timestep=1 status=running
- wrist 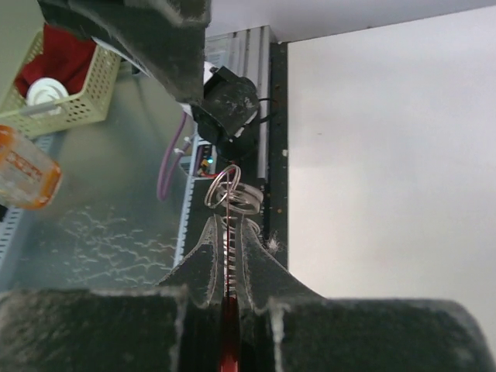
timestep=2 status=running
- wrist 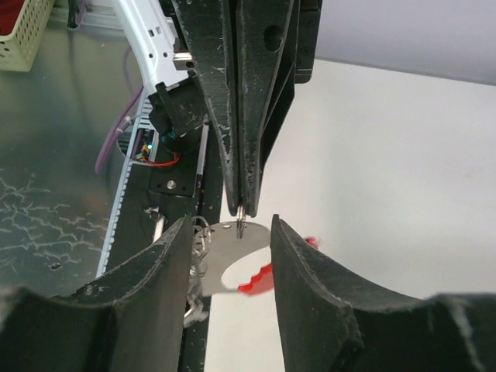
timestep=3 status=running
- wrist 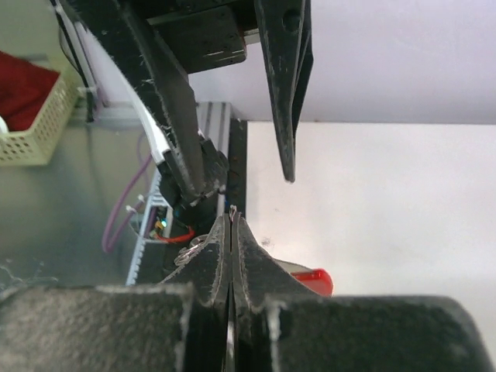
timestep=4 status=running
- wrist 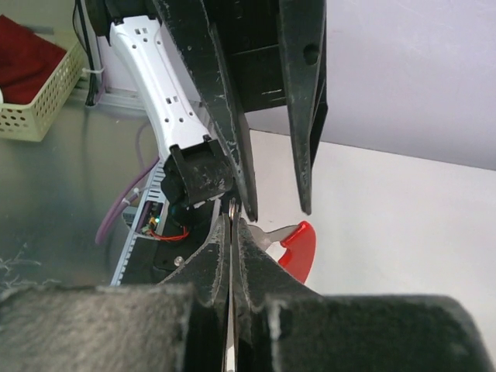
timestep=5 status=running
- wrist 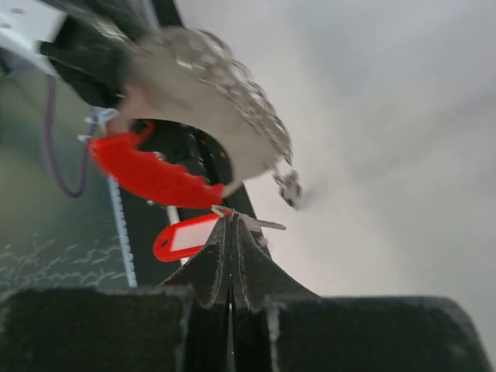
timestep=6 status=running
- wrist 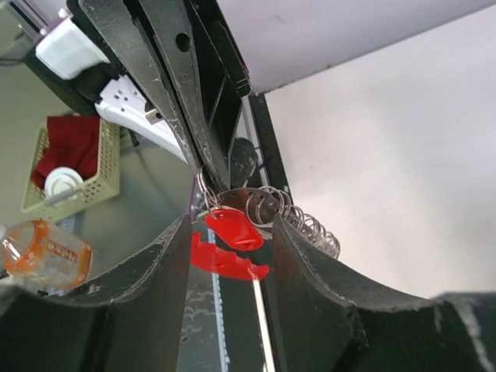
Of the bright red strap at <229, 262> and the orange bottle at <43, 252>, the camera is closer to the bright red strap.
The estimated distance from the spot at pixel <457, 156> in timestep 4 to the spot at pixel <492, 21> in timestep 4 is 309 millimeters.
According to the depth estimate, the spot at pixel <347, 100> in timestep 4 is 713 millimeters from the camera.
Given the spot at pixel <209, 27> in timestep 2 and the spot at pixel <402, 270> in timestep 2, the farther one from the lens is the spot at pixel <402, 270> in timestep 2.
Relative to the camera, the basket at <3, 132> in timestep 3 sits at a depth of 594 millimeters.
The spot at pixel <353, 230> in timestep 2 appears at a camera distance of 550 millimeters.
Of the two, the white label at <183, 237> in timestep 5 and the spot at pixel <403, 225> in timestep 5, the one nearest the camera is the white label at <183, 237> in timestep 5.
